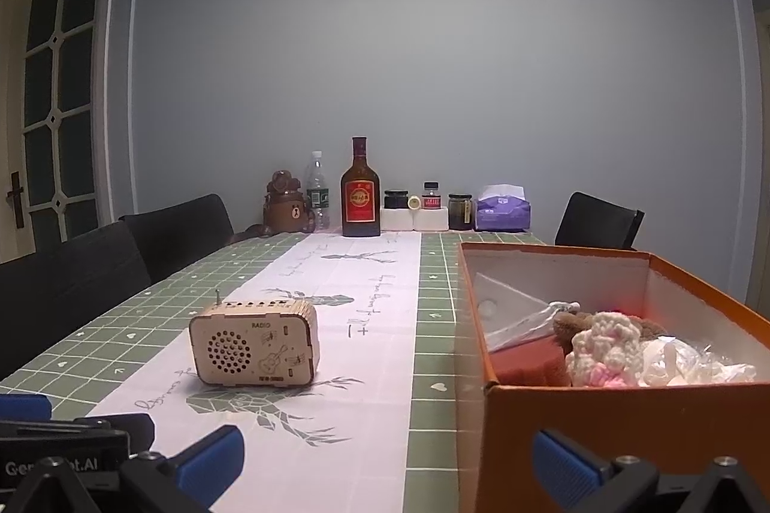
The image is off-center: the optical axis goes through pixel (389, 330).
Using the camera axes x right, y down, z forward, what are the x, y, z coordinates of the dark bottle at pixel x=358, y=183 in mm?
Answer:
(-75, -341, 1072)
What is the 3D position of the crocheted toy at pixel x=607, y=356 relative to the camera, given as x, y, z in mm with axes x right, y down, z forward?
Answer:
(114, 18, 215)
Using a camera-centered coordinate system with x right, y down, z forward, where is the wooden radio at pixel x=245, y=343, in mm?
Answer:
(-128, 18, 387)
